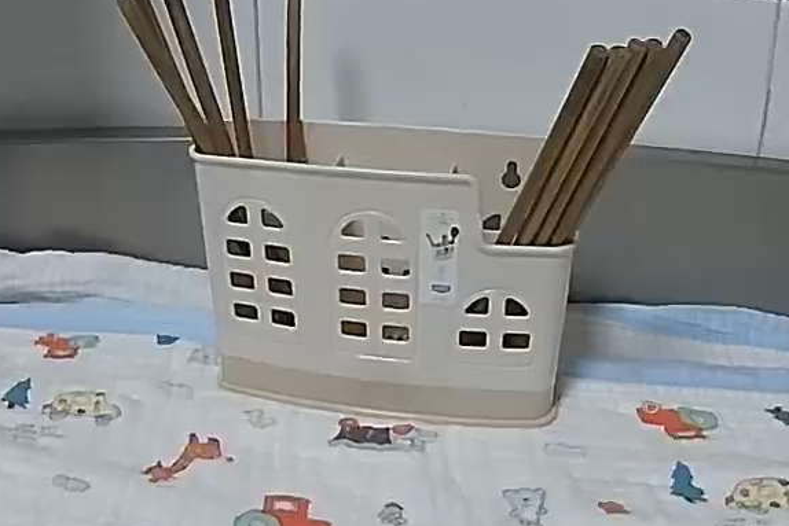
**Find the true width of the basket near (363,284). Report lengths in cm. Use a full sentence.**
The width across the basket near (363,284) works out to 19.0 centimeters.

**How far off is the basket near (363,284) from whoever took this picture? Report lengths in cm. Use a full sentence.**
The distance between the lens and the basket near (363,284) is 42.7 centimeters.

